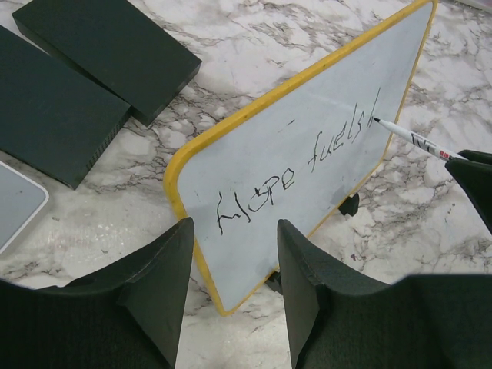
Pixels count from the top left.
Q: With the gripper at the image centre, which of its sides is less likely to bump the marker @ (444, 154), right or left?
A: left
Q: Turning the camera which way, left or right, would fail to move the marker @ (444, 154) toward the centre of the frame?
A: left
